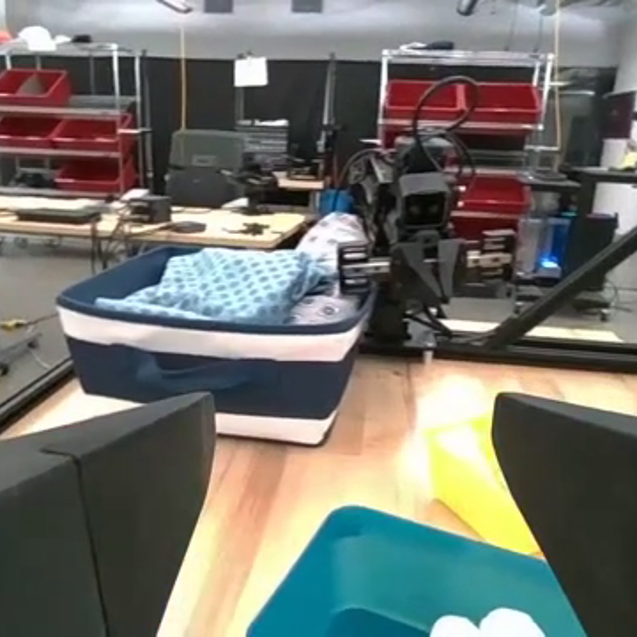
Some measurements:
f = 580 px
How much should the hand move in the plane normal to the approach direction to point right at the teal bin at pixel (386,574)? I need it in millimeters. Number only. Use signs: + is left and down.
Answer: (-36, 200)
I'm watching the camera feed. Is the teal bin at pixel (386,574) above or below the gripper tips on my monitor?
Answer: below
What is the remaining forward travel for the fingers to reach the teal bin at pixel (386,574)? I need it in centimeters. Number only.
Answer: 17.2
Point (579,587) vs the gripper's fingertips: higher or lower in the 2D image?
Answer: lower
